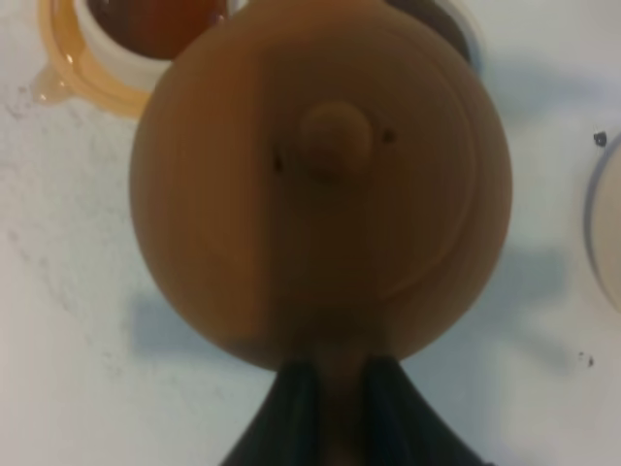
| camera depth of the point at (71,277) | 21 cm |
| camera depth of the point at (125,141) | 22 cm |
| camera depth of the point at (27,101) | 21 cm |
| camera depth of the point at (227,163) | 12 cm |
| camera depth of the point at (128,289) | 22 cm |
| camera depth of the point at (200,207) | 12 cm |
